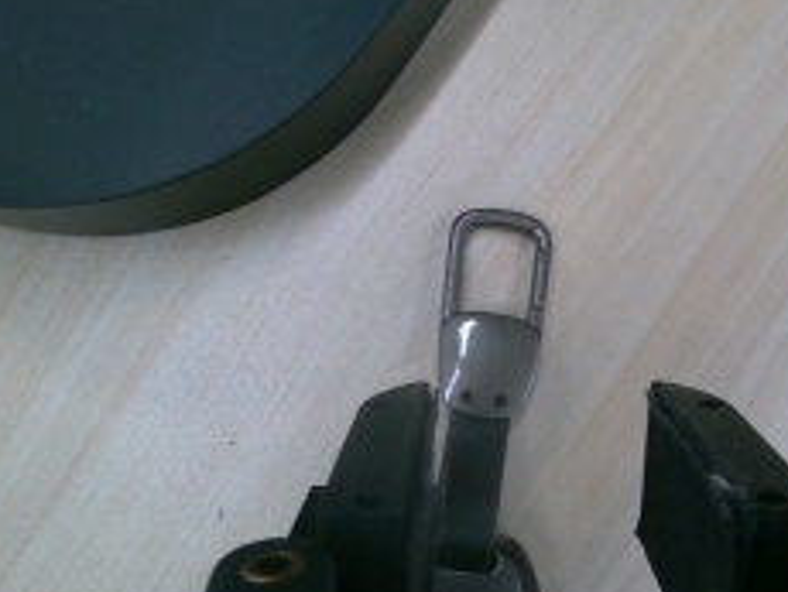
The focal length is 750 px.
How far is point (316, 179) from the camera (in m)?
0.154
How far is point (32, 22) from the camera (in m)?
0.147
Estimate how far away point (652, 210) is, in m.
0.159
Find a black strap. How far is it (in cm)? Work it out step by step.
Position in the image: (477, 439)
Opposite edges: (459, 569), (479, 420)
Size in pixels = √((479 − 459)² + (569 − 420)²) = 150 px
Real size ≈ 3.0 cm
Depth = focal length × real size ÷ size in pixels = 750 × 3.0 ÷ 150 = 15.0 cm
